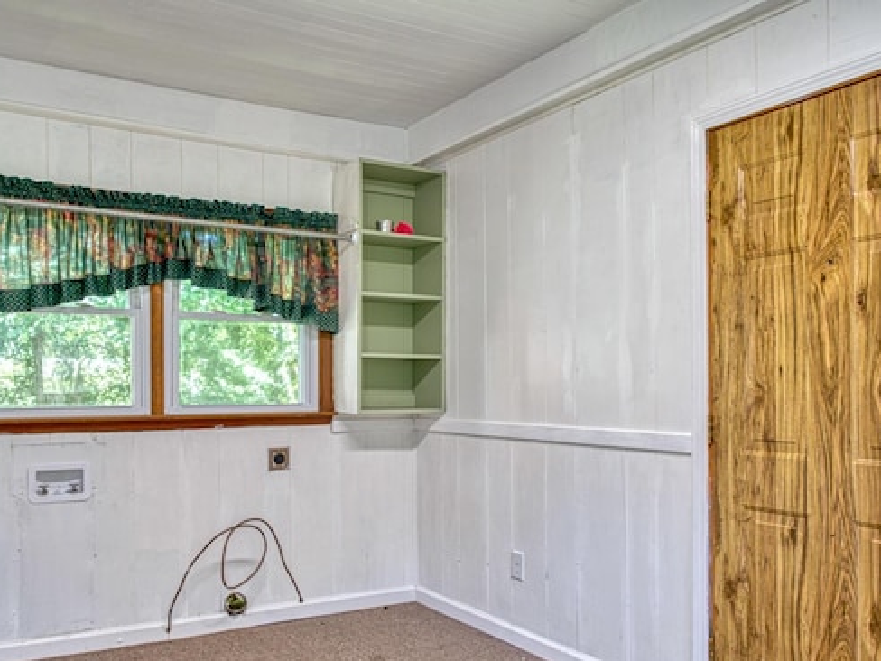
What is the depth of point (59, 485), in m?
3.471
